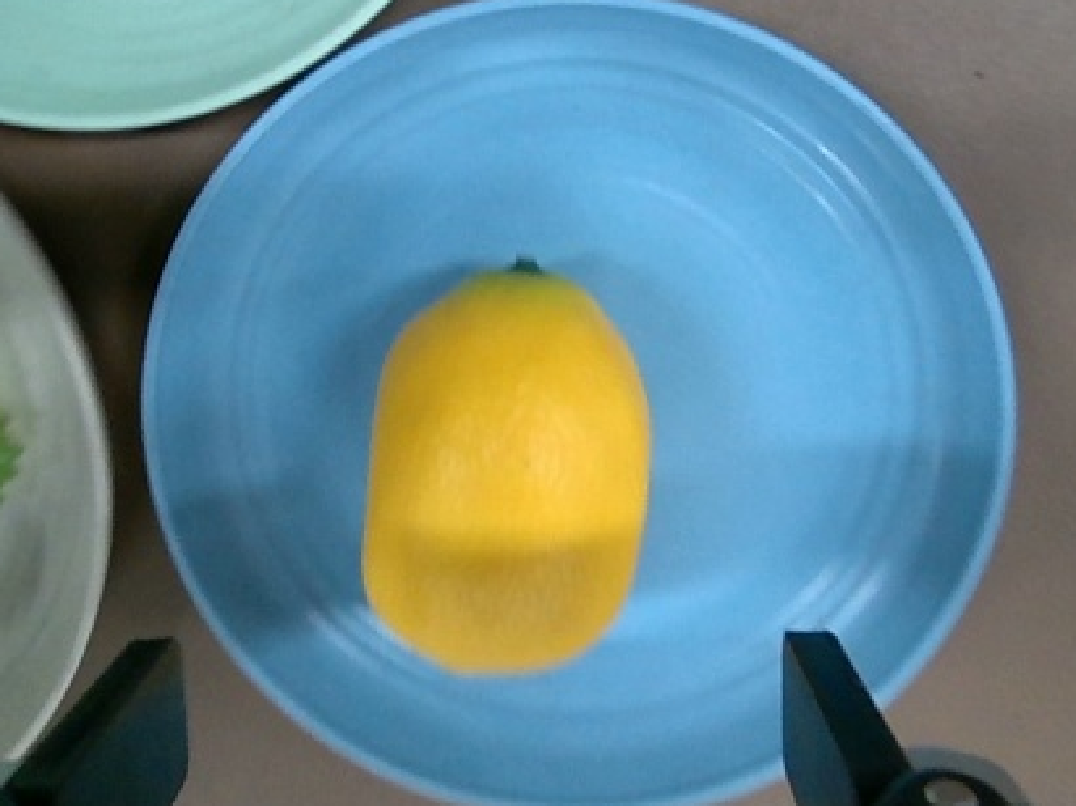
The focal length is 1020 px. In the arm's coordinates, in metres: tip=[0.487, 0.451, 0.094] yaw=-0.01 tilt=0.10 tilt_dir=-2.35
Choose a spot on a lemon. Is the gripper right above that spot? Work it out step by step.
Lemon: at (506, 503)
Spot straight below the gripper: (503, 571)
Gap right in the picture ~ 0.001 m
Gap up in the picture ~ 0.012 m
Picture right, in the arm's axes = (cos(yaw), sin(yaw)) = (cos(-0.01), sin(-0.01)) = (1.000, -0.010)
Picture up, in the arm's axes = (-sin(yaw), cos(yaw)) = (0.010, 1.000)
Move = gap right * picture right + gap up * picture up = 0.001 * (1.000, -0.010) + 0.012 * (0.010, 1.000) = (0.001, 0.012) m
New position = tip + move = (0.487, 0.451) + (0.001, 0.012) = (0.488, 0.463) m
Length of the move = sqrt(0.001**2 + 0.012**2) = 0.012 m
Lined up (within 0.02 m)? 0.012 < 0.02, so yes
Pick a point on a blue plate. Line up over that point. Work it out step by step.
Blue plate: at (786, 265)
Spot straight below the gripper: (503, 571)
Gap right in the picture ~ 0.061 m
Gap up in the picture ~ 0.050 m
Picture right, in the arm's axes = (cos(yaw), sin(yaw)) = (cos(-0.01), sin(-0.01)) = (1.000, -0.010)
Picture up, in the arm's axes = (-sin(yaw), cos(yaw)) = (0.010, 1.000)
Move = gap right * picture right + gap up * picture up = 0.061 * (1.000, -0.010) + 0.050 * (0.010, 1.000) = (0.061, 0.049) m
New position = tip + move = (0.487, 0.451) + (0.061, 0.049) = (0.548, 0.500) m
Length of the move = sqrt(0.061**2 + 0.049**2) = 0.078 m
Lined up to begin with (within 0.02 m)? 0.078 >= 0.02, so no
